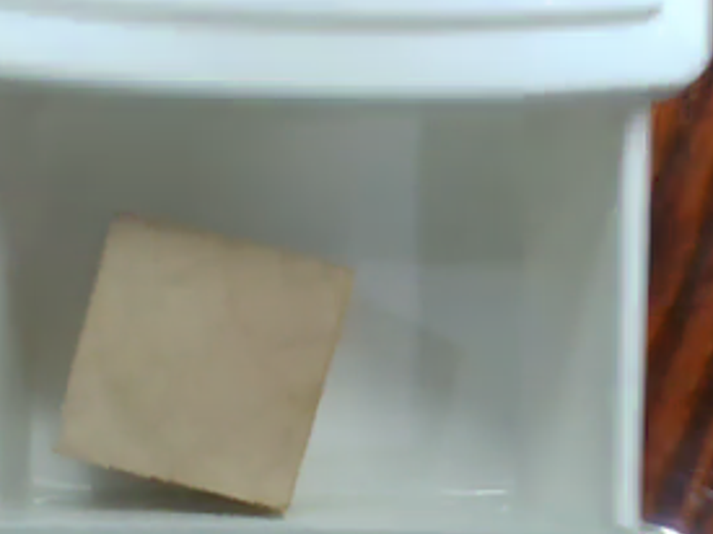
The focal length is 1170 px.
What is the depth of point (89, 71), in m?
0.232
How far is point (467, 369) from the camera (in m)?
0.325
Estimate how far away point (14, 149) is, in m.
0.287
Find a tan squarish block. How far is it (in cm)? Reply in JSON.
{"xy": [213, 322], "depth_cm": 26.5}
